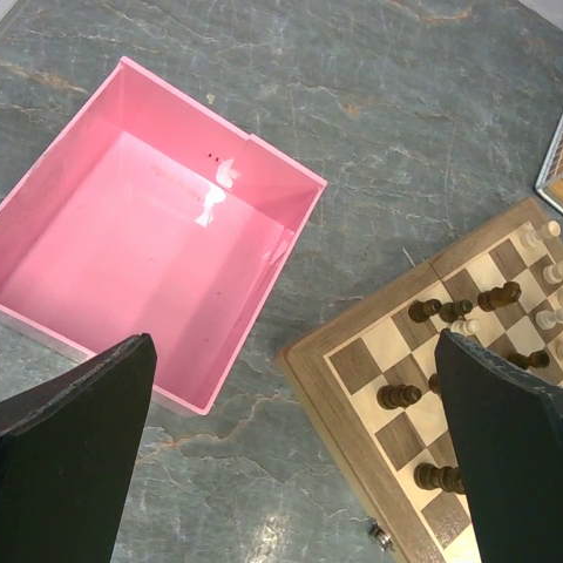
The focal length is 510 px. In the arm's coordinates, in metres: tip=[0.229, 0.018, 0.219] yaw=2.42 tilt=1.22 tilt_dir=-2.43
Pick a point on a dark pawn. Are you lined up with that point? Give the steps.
Dark pawn: at (394, 395)
Spot straight below the gripper: (211, 393)
Offset right in the picture ≈ 0.125 m
Offset up in the picture ≈ 0.005 m
Picture right, in the arm's axes = (cos(yaw), sin(yaw)) = (cos(2.42), sin(2.42)) = (-0.751, 0.661)
Picture up, in the arm's axes = (-sin(yaw), cos(yaw)) = (-0.661, -0.751)
Move = offset right · picture right + offset up · picture up = 0.125 · (-0.751, 0.661) + 0.005 · (-0.661, -0.751) = (-0.097, 0.079) m
Goal = tip + move = (0.229, 0.018) + (-0.097, 0.079) = (0.132, 0.097) m
Length of the move = √((-0.097)² + 0.079²) = 0.125 m
Lined up (within 0.02 m)? 0.125 ≥ 0.02, so no
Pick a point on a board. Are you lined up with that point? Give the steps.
Board: at (371, 351)
Spot straight below the gripper: (211, 393)
Offset right in the picture ≈ 0.122 m
Offset up in the picture ≈ 0.039 m
Picture right, in the arm's axes = (cos(yaw), sin(yaw)) = (cos(2.42), sin(2.42)) = (-0.751, 0.661)
Picture up, in the arm's axes = (-sin(yaw), cos(yaw)) = (-0.661, -0.751)
Move = offset right · picture right + offset up · picture up = 0.122 · (-0.751, 0.661) + 0.039 · (-0.661, -0.751) = (-0.117, 0.051) m
Goal = tip + move = (0.229, 0.018) + (-0.117, 0.051) = (0.112, 0.069) m
Length of the move = √((-0.117)² + 0.051²) = 0.128 m
Lined up (within 0.02 m)? 0.128 ≥ 0.02, so no
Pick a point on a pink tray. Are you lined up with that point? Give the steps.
Pink tray: at (136, 239)
Spot straight below the gripper: (211, 393)
Offset right in the picture ≈ -0.047 m
Offset up in the picture ≈ 0.111 m
Picture right, in the arm's axes = (cos(yaw), sin(yaw)) = (cos(2.42), sin(2.42)) = (-0.751, 0.661)
Picture up, in the arm's axes = (-sin(yaw), cos(yaw)) = (-0.661, -0.751)
Move = offset right · picture right + offset up · picture up = -0.047 · (-0.751, 0.661) + 0.111 · (-0.661, -0.751) = (-0.038, -0.114) m
Goal = tip + move = (0.229, 0.018) + (-0.038, -0.114) = (0.191, -0.096) m
Length of the move = √((-0.038)² + (-0.114)²) = 0.120 m
Lined up (within 0.02 m)? 0.120 ≥ 0.02, so no
